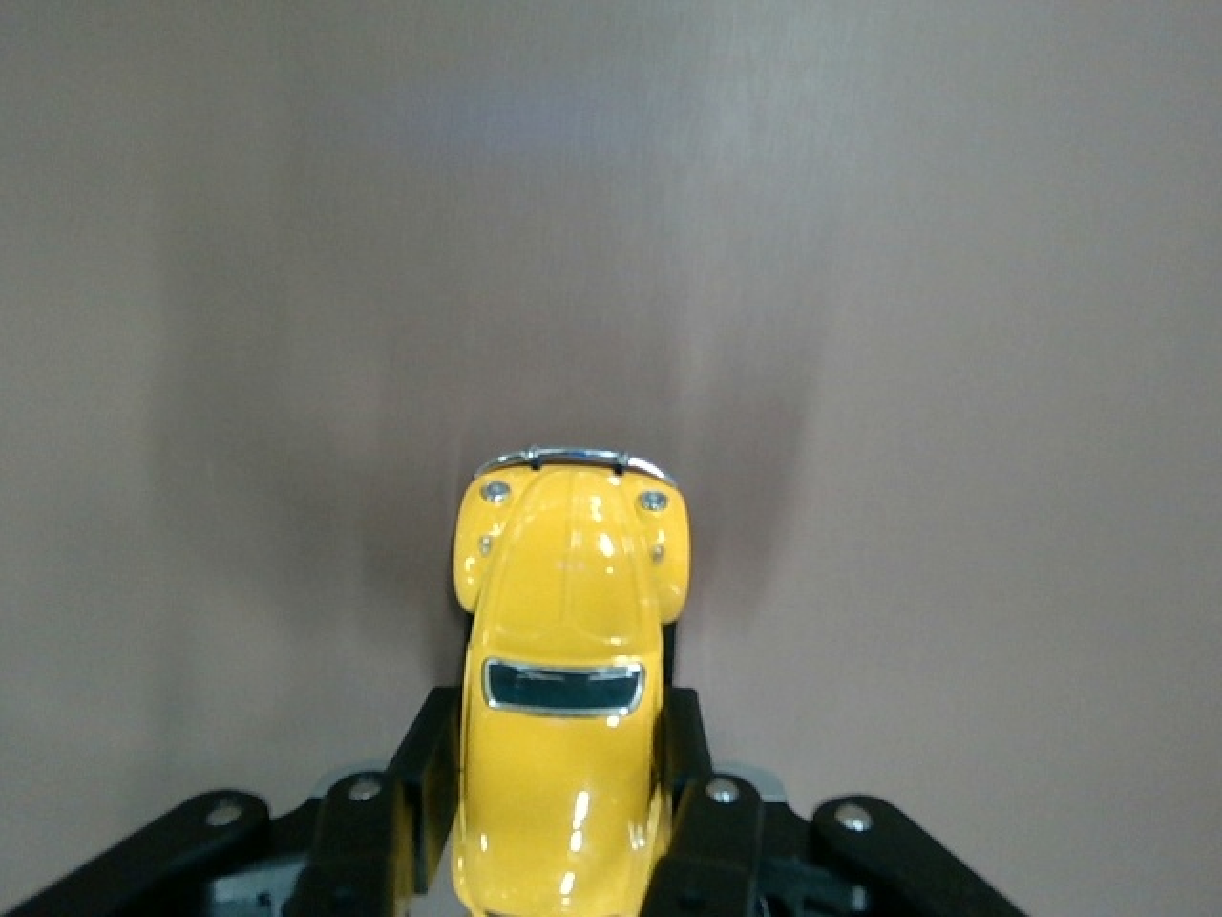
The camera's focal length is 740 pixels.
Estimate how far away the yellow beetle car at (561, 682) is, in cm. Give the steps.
Real size ≈ 3.7 cm
Edges: (464, 682), (663, 682)
Size in the image = 663 - 464 = 199 px
Distance = focal length × real size / size in the image = 740 × 3.7 / 199 = 13.8 cm
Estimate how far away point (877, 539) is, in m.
0.163
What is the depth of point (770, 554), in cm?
16.2
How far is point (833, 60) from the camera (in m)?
0.149
